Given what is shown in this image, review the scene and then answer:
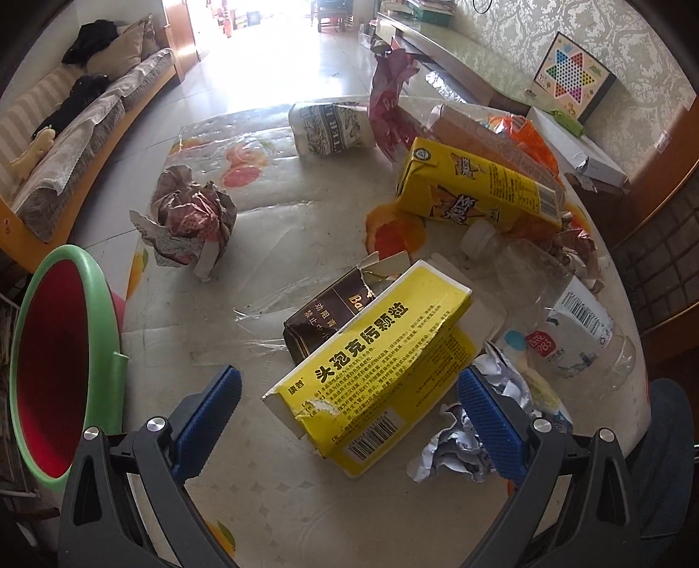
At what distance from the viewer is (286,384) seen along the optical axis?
12.2 centimetres

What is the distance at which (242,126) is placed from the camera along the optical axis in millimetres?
265

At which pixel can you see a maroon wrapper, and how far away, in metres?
(388,100), 0.192 metres

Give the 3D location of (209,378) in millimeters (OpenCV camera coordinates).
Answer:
(-94, 56, 155)

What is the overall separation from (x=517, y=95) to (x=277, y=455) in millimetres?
918

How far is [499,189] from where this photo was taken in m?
0.16

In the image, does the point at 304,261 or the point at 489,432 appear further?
the point at 304,261

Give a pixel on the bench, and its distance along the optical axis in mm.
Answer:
[279, 476], 134 mm

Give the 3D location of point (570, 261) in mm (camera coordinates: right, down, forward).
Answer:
(164, -24, 149)

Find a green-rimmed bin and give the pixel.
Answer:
[65, 350]

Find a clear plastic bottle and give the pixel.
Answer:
(576,332)

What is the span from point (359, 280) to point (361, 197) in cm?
9.9

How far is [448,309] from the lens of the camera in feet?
0.42

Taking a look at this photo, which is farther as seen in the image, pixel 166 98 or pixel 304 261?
pixel 166 98

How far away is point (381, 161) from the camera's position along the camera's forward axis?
0.24 metres

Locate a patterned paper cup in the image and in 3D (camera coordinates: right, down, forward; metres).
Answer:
[332,127], at (-0.017, -0.160, 0.221)

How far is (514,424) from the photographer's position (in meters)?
0.07

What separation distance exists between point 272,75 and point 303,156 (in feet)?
5.42

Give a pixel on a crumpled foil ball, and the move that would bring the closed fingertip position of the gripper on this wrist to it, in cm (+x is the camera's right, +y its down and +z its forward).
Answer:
(459, 441), offset (5.1, 3.4, -2.6)

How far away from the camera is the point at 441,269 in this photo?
193 mm

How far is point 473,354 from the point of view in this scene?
0.509ft

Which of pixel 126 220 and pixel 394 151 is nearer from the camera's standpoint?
pixel 394 151

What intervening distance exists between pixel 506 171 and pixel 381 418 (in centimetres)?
19.1
